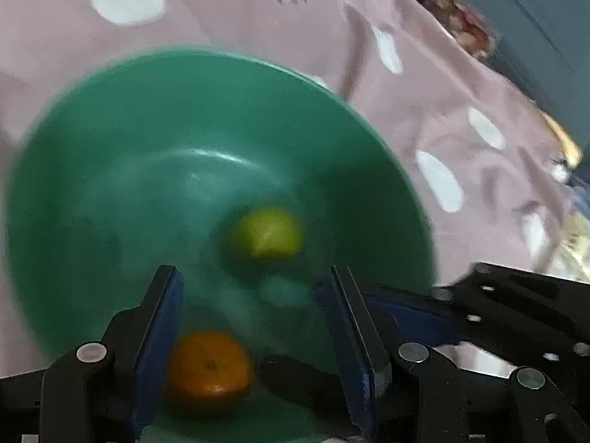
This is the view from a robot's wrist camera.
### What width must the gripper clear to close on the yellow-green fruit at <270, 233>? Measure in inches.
Around 1.6 inches across.

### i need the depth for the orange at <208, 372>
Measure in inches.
6.6 inches.

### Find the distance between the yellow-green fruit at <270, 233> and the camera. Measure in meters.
The depth is 0.225 meters.

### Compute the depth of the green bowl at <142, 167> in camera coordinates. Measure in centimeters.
Estimated at 24.5 centimeters.

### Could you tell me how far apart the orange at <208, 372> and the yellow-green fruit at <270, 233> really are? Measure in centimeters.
About 8.6 centimeters, straight-line.

